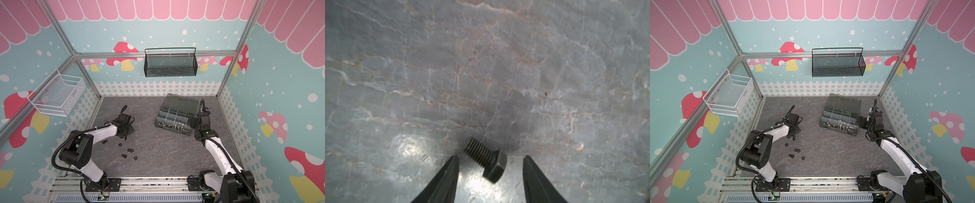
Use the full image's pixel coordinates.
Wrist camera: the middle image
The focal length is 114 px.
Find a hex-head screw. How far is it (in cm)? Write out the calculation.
Location: (486, 160)
Edges: (464, 152), (504, 169)
Apparent size = √((504 − 464)² + (169 − 152)²) = 43 px
Actual size ≈ 3.3 cm
Distance = focal length × actual size / apparent size = 114 × 3.3 / 43 = 8.7 cm
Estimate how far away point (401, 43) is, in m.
0.085
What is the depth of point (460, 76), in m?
0.094
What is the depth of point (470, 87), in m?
0.096
